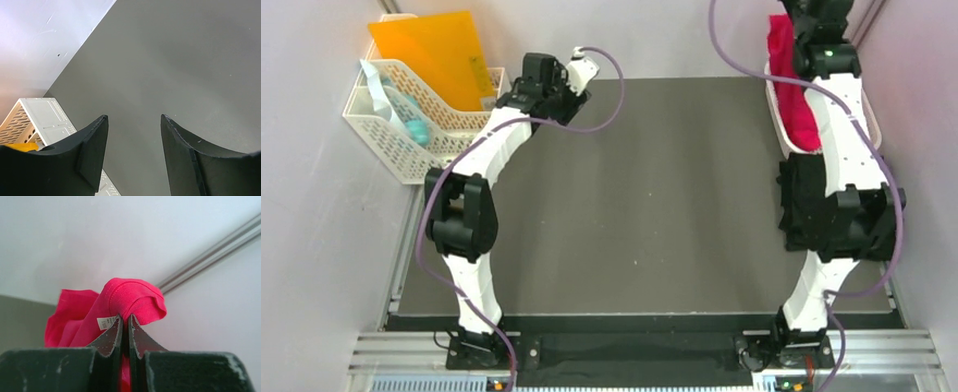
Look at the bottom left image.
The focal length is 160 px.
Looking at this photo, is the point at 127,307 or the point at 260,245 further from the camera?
the point at 260,245

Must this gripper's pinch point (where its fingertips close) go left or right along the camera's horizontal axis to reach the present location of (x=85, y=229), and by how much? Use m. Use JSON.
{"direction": "left", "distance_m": 0.079}

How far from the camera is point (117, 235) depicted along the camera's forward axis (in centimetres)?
31.2

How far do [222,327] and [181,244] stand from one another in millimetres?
198

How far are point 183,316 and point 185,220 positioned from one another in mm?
230

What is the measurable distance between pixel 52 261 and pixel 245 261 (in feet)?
1.359

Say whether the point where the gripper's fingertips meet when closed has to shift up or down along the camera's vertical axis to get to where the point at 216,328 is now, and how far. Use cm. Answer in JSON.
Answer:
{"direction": "down", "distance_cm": 5.2}

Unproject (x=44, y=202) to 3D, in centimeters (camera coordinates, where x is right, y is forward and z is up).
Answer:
(-13.4, 24.7, 14.5)

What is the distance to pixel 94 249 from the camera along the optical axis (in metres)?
0.339

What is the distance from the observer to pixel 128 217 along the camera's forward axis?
0.922ft

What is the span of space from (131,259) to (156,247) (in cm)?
6.5

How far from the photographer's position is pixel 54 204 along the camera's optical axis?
9.84 inches

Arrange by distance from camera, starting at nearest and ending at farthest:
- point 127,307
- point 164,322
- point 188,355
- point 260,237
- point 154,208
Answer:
point 188,355 → point 127,307 → point 154,208 → point 260,237 → point 164,322

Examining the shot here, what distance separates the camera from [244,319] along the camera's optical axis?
30.8 cm

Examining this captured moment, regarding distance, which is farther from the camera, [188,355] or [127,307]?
[127,307]

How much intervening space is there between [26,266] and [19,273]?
0.111 feet

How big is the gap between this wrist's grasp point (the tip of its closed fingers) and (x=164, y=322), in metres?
0.338

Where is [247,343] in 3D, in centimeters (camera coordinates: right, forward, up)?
(22.1, 29.7, -9.1)

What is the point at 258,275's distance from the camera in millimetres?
306

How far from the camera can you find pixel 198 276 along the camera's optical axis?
0.407 metres

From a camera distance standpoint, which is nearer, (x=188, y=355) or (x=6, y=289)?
(x=188, y=355)

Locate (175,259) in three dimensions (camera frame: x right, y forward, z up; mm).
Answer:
(111, 388, 87)

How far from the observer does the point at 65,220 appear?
275mm

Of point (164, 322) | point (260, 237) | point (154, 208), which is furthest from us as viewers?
point (164, 322)

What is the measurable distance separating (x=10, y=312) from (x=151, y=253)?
0.419 metres

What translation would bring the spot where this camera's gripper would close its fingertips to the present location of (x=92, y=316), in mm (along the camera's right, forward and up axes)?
(-32, 3, 0)

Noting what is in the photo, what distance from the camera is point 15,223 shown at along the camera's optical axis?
0.271 metres
